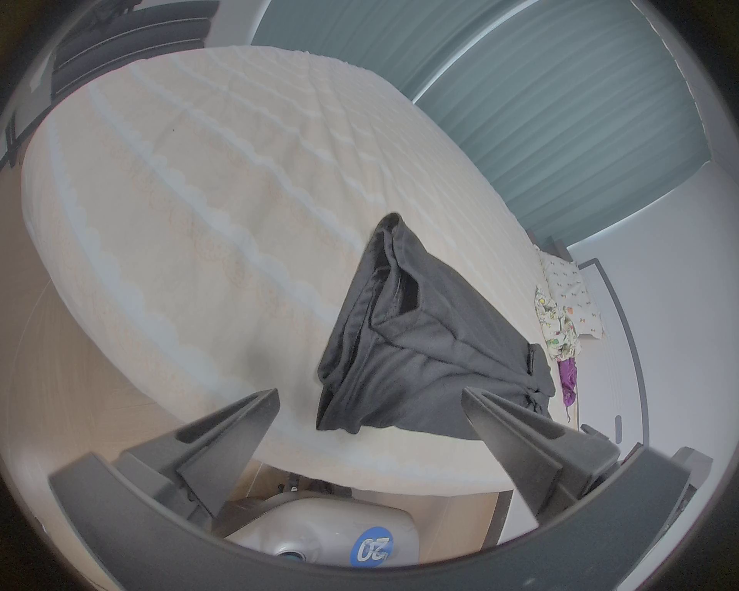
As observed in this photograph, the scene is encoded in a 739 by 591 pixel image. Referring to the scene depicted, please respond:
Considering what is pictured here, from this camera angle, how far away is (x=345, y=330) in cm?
13.9

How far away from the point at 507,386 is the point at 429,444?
180mm

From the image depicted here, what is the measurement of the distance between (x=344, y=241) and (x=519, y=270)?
67.4 centimetres

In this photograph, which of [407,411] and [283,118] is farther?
[283,118]

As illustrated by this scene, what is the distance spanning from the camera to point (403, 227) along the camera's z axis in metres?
0.188

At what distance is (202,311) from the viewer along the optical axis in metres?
0.095

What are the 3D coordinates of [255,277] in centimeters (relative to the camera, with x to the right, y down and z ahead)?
(-7.5, -1.2, 12.1)

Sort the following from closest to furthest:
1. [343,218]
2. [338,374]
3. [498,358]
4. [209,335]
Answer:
1. [209,335]
2. [338,374]
3. [343,218]
4. [498,358]

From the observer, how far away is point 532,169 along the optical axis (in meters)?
1.085

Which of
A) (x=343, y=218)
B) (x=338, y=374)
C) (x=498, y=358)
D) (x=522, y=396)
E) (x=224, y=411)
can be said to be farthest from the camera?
(x=522, y=396)

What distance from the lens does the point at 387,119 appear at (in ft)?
1.321

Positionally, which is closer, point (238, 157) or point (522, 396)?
point (238, 157)

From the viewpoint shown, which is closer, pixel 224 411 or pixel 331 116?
pixel 224 411

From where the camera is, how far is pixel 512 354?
0.290 metres

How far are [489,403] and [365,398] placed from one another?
0.270ft

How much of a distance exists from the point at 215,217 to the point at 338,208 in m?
0.112

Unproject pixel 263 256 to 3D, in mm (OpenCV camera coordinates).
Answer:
(-74, -28, 128)

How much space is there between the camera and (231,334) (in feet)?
0.332

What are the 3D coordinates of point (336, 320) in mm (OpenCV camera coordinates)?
(-24, 18, 145)

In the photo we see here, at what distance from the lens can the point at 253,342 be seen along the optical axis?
0.107 meters

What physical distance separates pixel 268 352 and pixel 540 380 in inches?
21.28

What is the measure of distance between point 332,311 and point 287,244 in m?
0.062

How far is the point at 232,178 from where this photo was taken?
0.428 ft
